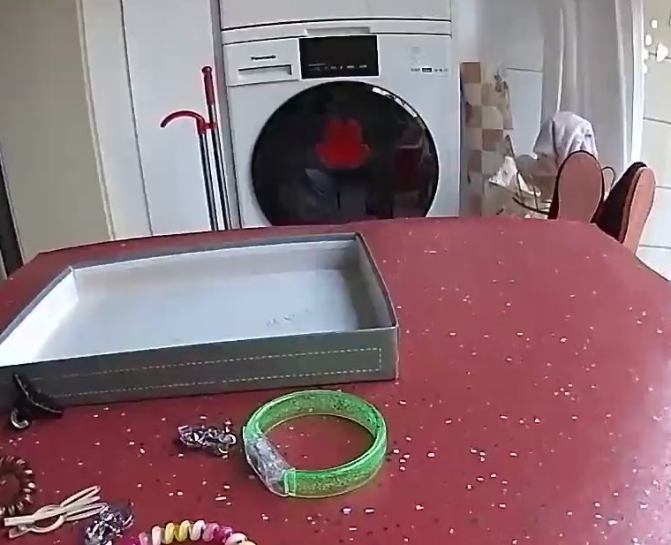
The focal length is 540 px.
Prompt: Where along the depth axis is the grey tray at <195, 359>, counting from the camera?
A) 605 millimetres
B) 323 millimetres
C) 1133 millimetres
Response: B

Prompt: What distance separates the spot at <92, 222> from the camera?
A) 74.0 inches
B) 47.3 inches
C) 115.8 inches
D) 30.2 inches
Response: B

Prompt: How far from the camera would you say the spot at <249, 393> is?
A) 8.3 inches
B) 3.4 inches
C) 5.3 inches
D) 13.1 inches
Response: D

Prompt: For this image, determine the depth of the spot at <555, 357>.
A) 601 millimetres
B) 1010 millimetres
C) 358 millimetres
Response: C

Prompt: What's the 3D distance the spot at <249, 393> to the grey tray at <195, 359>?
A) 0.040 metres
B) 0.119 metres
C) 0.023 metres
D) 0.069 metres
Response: A

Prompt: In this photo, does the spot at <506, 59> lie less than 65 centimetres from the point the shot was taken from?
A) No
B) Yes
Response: A

